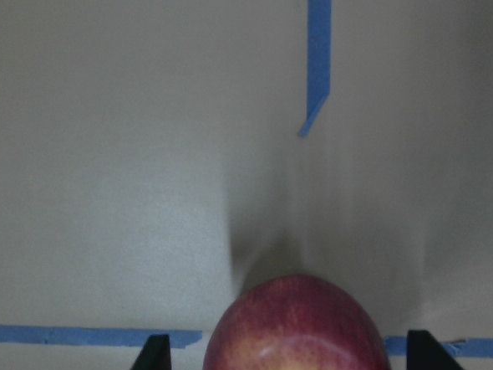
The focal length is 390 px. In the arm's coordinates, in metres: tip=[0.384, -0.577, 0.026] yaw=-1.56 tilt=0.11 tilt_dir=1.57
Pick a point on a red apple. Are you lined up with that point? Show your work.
Red apple: at (295, 339)
Going straight down, the gripper lands at: (286, 343)
Offset right in the picture ≈ 0.004 m
Offset up in the picture ≈ 0.015 m
Picture right, in the arm's axes = (cos(yaw), sin(yaw)) = (cos(-1.56), sin(-1.56)) = (0.011, -1.000)
Picture up, in the arm's axes = (-sin(yaw), cos(yaw)) = (1.000, 0.011)
Move = offset right × picture right + offset up × picture up = 0.004 × (0.011, -1.000) + 0.015 × (1.000, 0.011) = (0.015, -0.004) m
Target = tip + move = (0.384, -0.577) + (0.015, -0.004) = (0.399, -0.581) m
Length of the move = √(0.015² + (-0.004)²) = 0.016 m
Lined up (within 0.02 m)? 0.016 < 0.02, so yes
